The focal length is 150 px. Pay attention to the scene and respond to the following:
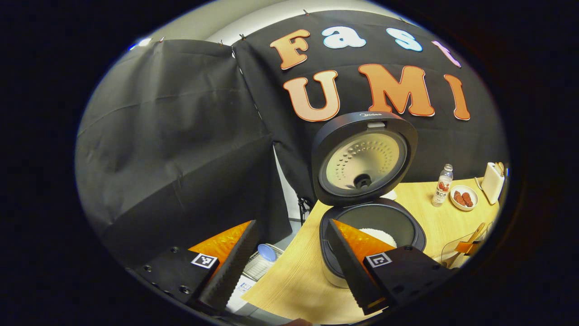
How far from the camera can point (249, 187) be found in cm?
81.9

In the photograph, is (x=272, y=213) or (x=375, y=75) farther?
(x=272, y=213)

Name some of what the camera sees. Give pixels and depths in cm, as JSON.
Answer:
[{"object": "rice cooker", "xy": [371, 226], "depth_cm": 32.4}]

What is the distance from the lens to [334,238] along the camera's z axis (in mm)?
115

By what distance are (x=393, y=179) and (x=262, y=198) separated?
83.4 cm

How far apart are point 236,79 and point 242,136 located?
1.584ft

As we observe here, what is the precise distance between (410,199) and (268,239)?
3.849 feet

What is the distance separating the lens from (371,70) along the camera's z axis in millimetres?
446

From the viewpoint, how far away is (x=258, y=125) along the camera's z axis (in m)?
0.898

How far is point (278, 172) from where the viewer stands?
3.699 ft

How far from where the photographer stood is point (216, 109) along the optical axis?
25.03 inches

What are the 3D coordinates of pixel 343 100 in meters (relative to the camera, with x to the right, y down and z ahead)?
(0.257, -0.353, 0.606)

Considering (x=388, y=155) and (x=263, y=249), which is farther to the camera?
(x=263, y=249)

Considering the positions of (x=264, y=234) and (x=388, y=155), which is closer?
(x=388, y=155)

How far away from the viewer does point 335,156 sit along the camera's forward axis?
0.250 meters

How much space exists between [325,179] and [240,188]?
0.581 meters

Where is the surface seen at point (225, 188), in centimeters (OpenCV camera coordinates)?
(-31.5, 13.1, 63.9)

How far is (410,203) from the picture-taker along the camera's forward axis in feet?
1.362
